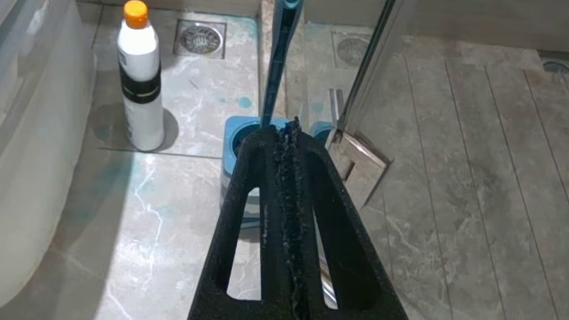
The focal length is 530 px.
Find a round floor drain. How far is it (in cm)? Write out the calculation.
Location: (199, 39)
Edges: (179, 40), (221, 40)
Size in the image = 221 − 179 = 42 px
True size ≈ 8.5 cm
Distance from the camera = focal length × true size / size in the image = 530 × 8.5 / 42 = 107.3 cm
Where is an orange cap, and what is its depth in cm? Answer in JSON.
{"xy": [134, 6], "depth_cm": 71.0}
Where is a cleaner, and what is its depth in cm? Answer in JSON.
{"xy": [138, 39], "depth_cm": 72.5}
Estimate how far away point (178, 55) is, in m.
1.03
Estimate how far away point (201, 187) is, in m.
0.88
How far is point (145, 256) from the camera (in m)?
0.80
